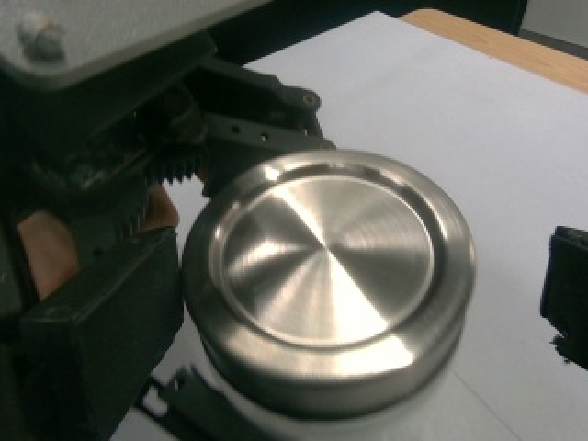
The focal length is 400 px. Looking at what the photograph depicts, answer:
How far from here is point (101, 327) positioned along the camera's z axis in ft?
0.239

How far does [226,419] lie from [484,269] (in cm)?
18.4

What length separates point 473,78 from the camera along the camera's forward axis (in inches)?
16.47

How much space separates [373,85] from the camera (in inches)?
17.04

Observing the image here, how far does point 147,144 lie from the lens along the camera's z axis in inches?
3.95

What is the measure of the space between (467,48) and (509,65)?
2.29 inches

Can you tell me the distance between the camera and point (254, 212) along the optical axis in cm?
10.9

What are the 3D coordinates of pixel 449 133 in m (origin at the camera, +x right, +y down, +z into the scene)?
(0.146, -0.082, 0.363)

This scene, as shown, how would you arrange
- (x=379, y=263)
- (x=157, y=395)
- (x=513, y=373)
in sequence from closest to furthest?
1. (x=379, y=263)
2. (x=513, y=373)
3. (x=157, y=395)

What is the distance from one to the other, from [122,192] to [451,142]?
0.321 meters

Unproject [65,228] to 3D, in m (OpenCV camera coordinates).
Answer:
(-0.056, 0.002, 0.102)

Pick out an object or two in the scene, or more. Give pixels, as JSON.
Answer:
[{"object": "lid", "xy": [331, 267]}]

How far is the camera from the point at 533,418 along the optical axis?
196mm

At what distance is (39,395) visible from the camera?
6.5 cm

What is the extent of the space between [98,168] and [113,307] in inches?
1.32

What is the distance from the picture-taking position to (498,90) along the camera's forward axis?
1.302ft

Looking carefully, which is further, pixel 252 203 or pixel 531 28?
pixel 531 28

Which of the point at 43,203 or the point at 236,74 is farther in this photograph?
the point at 236,74
